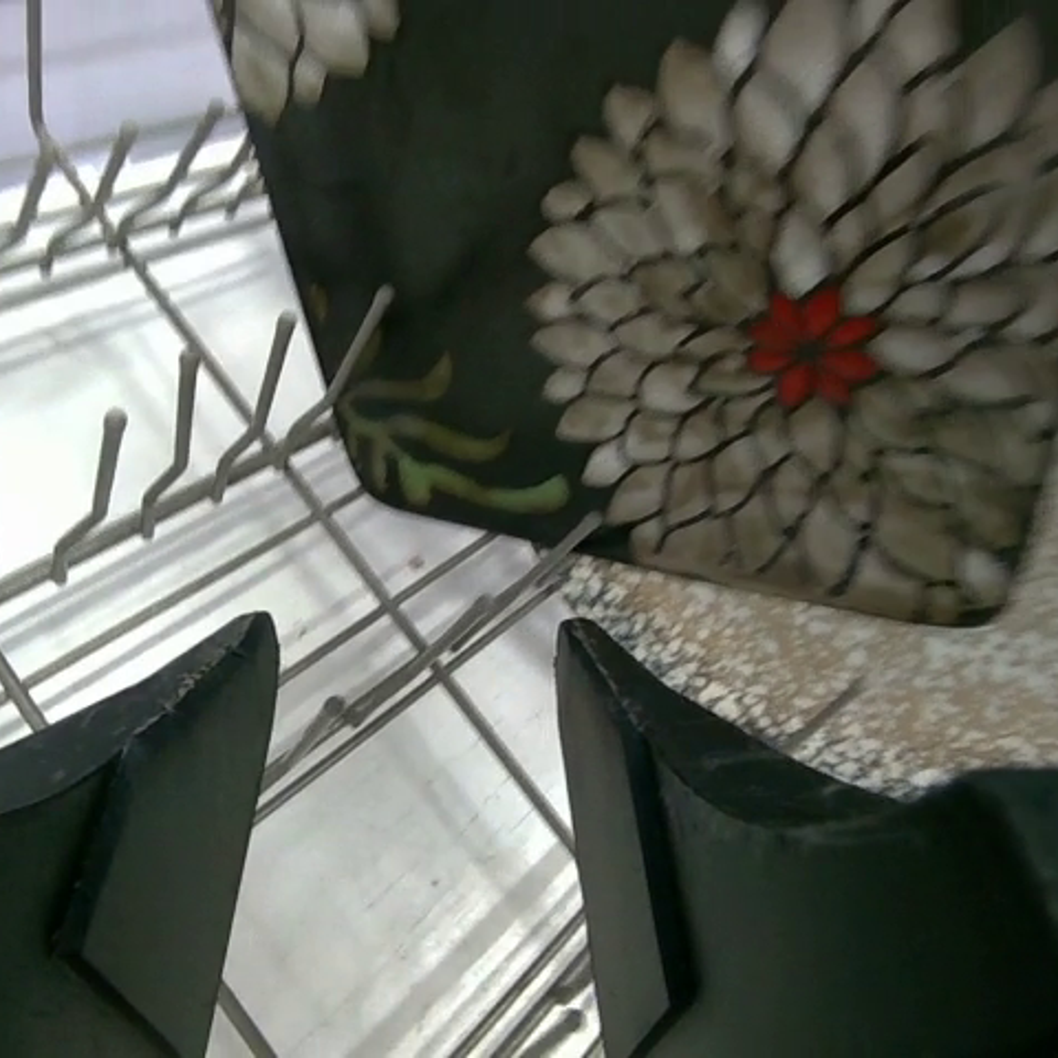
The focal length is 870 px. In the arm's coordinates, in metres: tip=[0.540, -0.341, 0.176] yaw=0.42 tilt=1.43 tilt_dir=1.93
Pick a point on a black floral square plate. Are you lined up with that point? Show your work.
Black floral square plate: at (737, 270)
Going straight down, the gripper lands at: (244, 822)
Gap right in the picture ≈ 0.067 m
Gap up in the picture ≈ 0.092 m
Picture right, in the arm's axes = (cos(yaw), sin(yaw)) = (cos(0.42), sin(0.42)) = (0.913, 0.408)
Picture up, in the arm's axes = (-sin(yaw), cos(yaw)) = (-0.408, 0.913)
Move = gap right × picture right + gap up × picture up = 0.067 × (0.913, 0.408) + 0.092 × (-0.408, 0.913) = (0.024, 0.111) m
Goal = tip + move = (0.540, -0.341) + (0.024, 0.111) = (0.564, -0.230) m
Length of the move = √(0.024² + 0.111²) = 0.114 m
Lined up (within 0.02 m)? 0.114 ≥ 0.02, so no
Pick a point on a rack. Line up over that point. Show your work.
Rack: at (100, 214)
Going straight down, the gripper lands at: (244, 822)
Gap right in the picture ≈ -0.090 m
Gap up in the picture ≈ 0.223 m
Picture right, in the arm's axes = (cos(yaw), sin(yaw)) = (cos(0.42), sin(0.42)) = (0.913, 0.408)
Picture up, in the arm's axes = (-sin(yaw), cos(yaw)) = (-0.408, 0.913)
Move = gap right × picture right + gap up × picture up = -0.090 × (0.913, 0.408) + 0.223 × (-0.408, 0.913) = (-0.173, 0.167) m
Goal = tip + move = (0.540, -0.341) + (-0.173, 0.167) = (0.367, -0.174) m
Length of the move = √((-0.173)² + 0.167²) = 0.240 m
Lined up before moving (within 0.02 m)? 0.240 ≥ 0.02, so no
